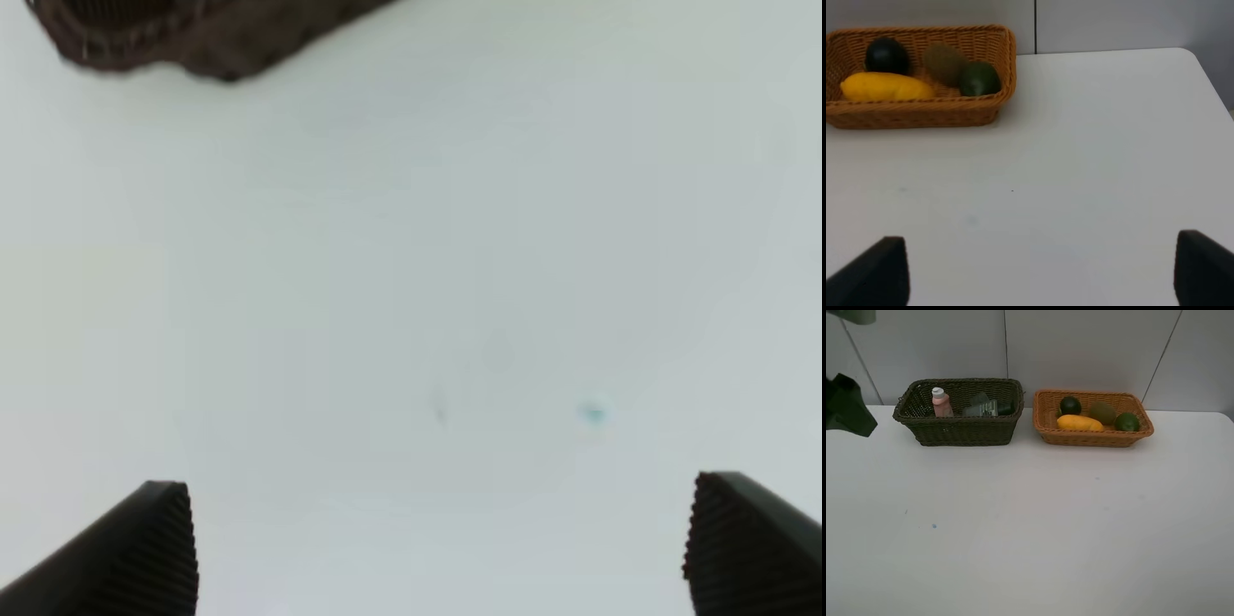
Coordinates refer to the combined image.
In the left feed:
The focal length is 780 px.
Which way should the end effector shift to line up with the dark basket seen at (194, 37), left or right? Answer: left
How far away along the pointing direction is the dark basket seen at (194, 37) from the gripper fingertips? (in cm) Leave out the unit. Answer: 22.9
